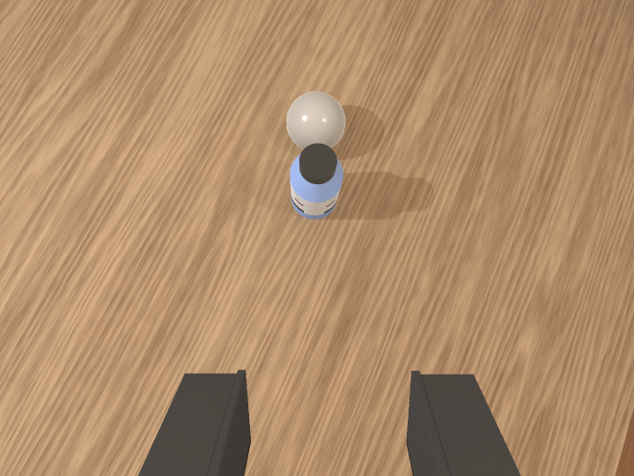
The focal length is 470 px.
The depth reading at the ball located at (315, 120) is 41.8 centimeters.
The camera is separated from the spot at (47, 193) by 44.9 centimeters.
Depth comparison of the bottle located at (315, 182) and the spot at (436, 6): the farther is the spot at (436, 6).
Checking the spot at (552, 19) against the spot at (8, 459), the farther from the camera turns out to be the spot at (552, 19).
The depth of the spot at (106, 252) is 43.9 centimeters.
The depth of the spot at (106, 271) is 43.5 centimeters.
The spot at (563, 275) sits 45.2 centimeters from the camera.
